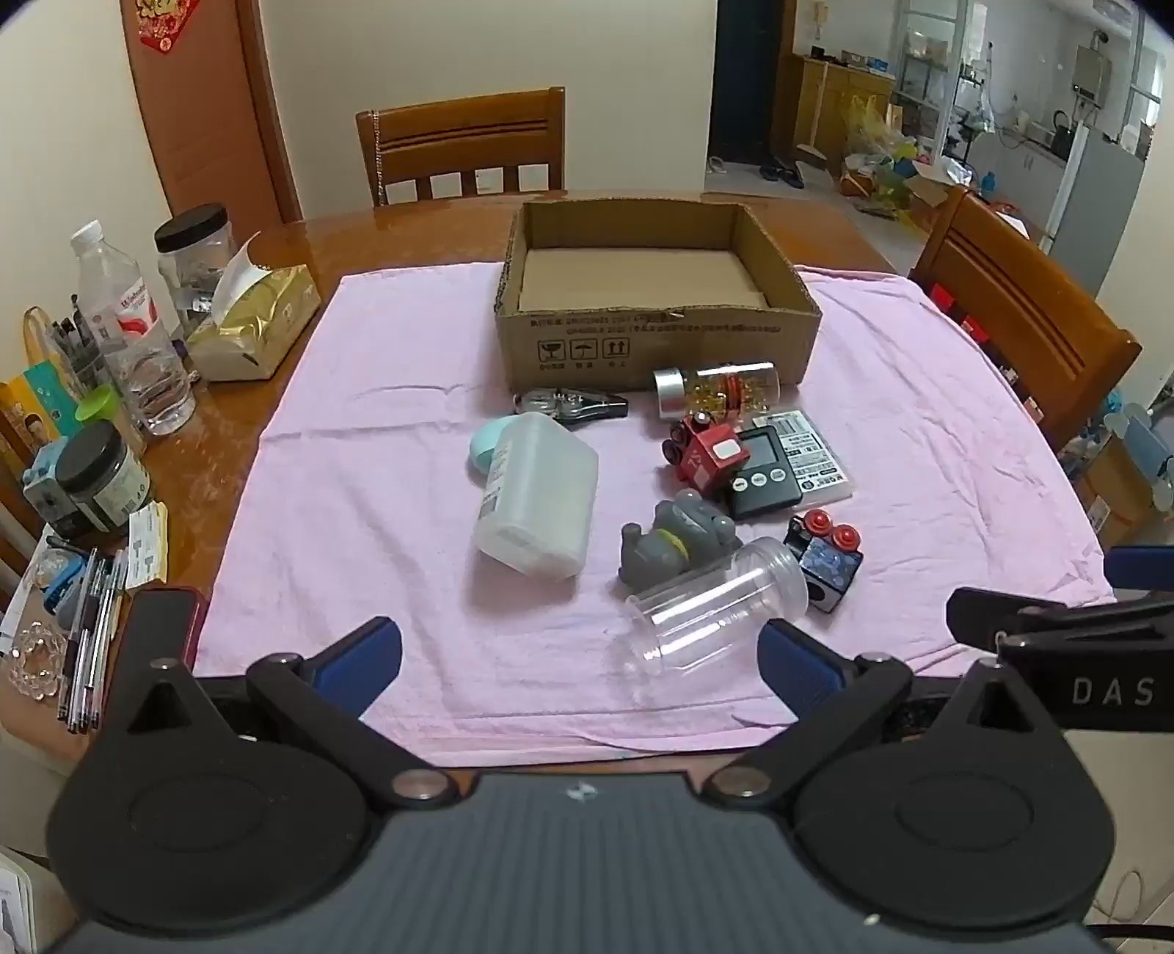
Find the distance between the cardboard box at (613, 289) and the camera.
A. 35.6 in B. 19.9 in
B.
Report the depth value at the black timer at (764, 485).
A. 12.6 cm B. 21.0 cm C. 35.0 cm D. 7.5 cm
C.
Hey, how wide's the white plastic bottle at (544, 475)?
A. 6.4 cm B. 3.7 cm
A.
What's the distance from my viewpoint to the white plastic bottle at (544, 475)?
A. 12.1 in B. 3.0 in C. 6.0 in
A.
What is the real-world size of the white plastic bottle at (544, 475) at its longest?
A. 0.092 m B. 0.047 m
A.
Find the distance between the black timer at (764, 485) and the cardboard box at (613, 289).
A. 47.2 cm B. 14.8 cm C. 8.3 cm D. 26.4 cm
D.
